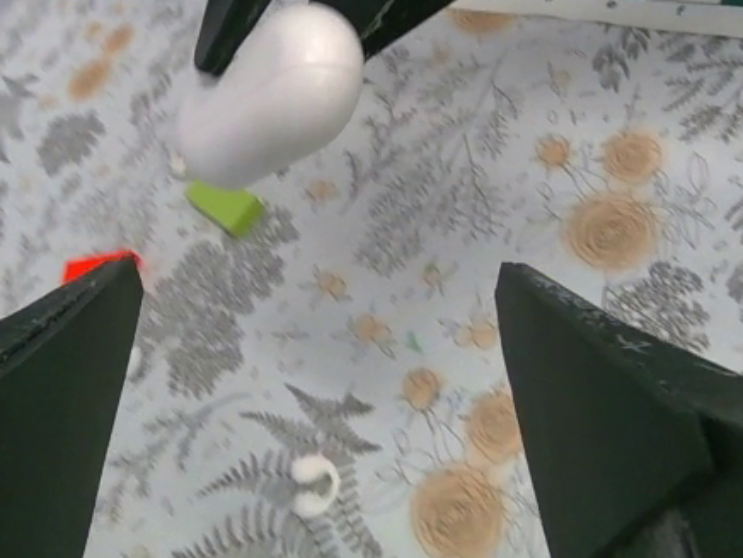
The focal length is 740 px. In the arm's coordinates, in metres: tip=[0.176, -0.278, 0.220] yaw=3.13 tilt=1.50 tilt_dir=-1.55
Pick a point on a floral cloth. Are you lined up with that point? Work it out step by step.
Floral cloth: at (691, 169)
Going straight down, the gripper lands at: (518, 499)
Gap right in the image: about 0.103 m
Gap up in the image: about 0.137 m
Image right, in the arm's axes = (cos(yaw), sin(yaw)) = (cos(3.13), sin(3.13)) = (-1.000, 0.012)
Image up, in the arm's axes = (-sin(yaw), cos(yaw)) = (-0.012, -1.000)
Move = gap right * image right + gap up * image up = 0.103 * (-1.000, 0.012) + 0.137 * (-0.012, -1.000) = (-0.105, -0.136) m
New position = tip + move = (0.176, -0.278) + (-0.105, -0.136) = (0.071, -0.414) m
Distance to move = sqrt((-0.105)^2 + (-0.136)^2) = 0.172 m
Lined up (within 0.02 m)? 0.172 >= 0.02, so no
